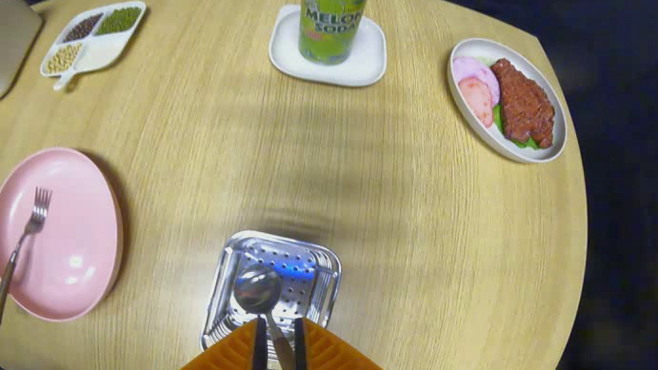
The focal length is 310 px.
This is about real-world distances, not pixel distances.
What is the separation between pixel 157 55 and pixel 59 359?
1.510ft

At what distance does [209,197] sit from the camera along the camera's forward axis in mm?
281

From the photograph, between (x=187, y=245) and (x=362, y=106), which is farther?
(x=362, y=106)

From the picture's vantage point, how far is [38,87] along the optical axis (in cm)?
28.3

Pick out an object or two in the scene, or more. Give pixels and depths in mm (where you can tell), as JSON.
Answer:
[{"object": "holder", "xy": [274, 284]}, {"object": "white rounded-square coaster", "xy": [365, 64], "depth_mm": 335}, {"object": "plate", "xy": [56, 233], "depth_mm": 239}, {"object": "fork", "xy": [18, 254], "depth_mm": 218}, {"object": "worktop", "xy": [254, 138], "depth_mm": 302}]

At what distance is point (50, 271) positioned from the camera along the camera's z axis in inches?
8.94

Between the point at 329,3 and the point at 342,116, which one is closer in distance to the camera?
the point at 329,3

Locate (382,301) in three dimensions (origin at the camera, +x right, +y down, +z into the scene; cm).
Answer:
(5.4, 12.5, 27.3)

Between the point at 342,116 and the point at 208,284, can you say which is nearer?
the point at 208,284

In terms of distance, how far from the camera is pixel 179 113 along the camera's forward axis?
301 millimetres

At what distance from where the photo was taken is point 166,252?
261mm

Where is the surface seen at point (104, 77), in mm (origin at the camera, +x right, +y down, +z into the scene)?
(-280, -166, 301)

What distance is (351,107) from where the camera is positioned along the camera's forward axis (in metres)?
0.324

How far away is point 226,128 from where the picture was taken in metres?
0.302

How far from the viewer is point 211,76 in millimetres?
317

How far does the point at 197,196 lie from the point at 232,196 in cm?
3.5

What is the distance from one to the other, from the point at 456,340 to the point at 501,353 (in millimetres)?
80

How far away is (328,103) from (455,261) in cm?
22.9
